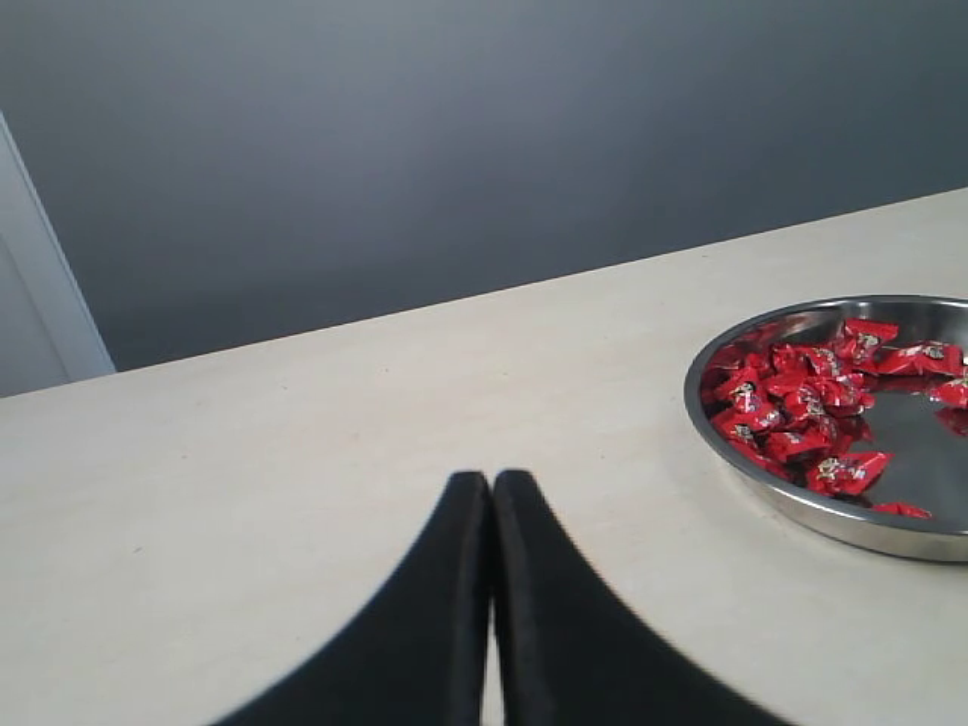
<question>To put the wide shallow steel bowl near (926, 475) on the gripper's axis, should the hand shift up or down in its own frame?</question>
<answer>In the gripper frame, the vertical direction toward the wide shallow steel bowl near (926, 475) is down.</answer>
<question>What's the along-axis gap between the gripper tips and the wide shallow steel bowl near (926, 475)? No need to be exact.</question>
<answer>To be level with the wide shallow steel bowl near (926, 475), the gripper must still advance 26 centimetres.</answer>
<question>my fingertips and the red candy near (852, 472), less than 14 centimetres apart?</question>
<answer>No.</answer>
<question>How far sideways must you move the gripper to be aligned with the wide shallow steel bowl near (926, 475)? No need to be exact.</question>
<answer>The arm's lateral step to align the jaws with the wide shallow steel bowl near (926, 475) is 24 centimetres right.</answer>
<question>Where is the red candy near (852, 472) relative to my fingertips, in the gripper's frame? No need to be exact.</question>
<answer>Measured from the fingertips in the end effector's frame, the red candy near (852, 472) lies 20 centimetres right, 14 centimetres down and 25 centimetres forward.</answer>
